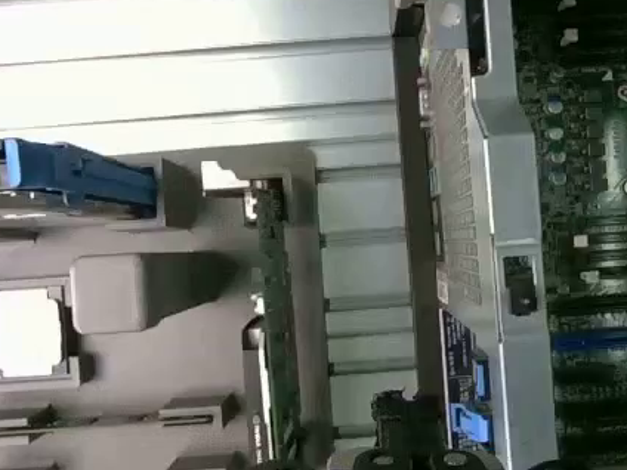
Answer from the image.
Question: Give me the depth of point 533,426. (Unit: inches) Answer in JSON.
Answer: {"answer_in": 7.2}

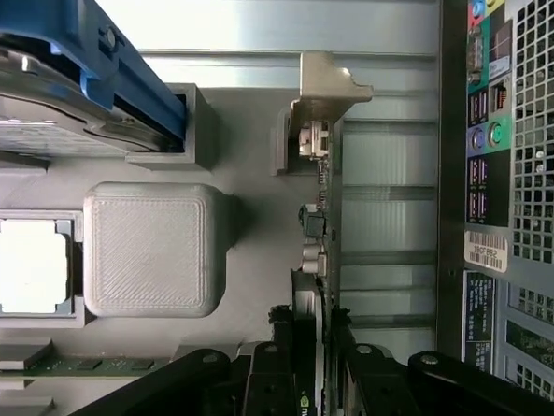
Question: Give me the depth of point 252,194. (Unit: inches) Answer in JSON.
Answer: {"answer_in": 8.5}

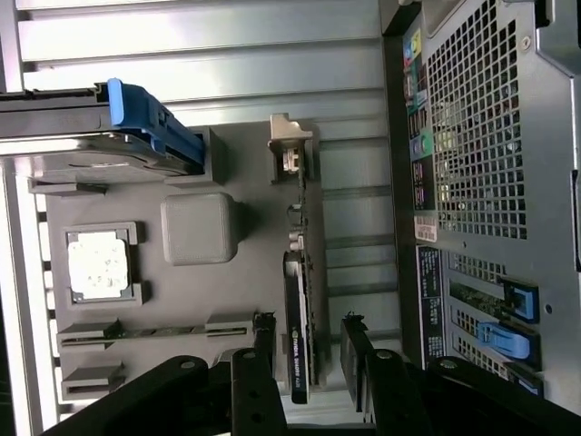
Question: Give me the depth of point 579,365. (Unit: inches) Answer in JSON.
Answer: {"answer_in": 5.0}

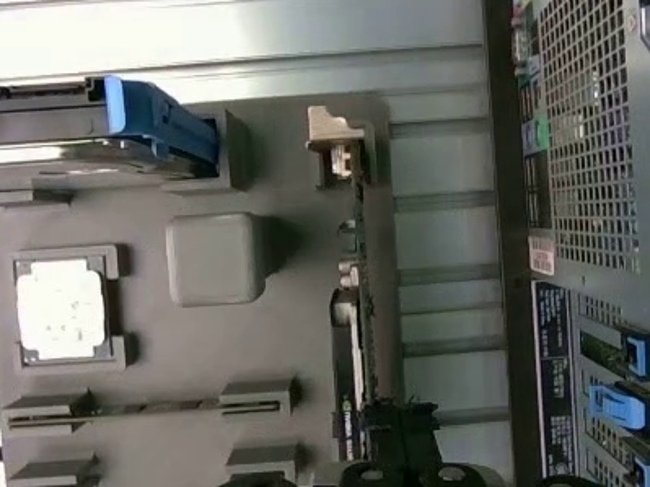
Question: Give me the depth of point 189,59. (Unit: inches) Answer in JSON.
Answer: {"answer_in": 13.7}

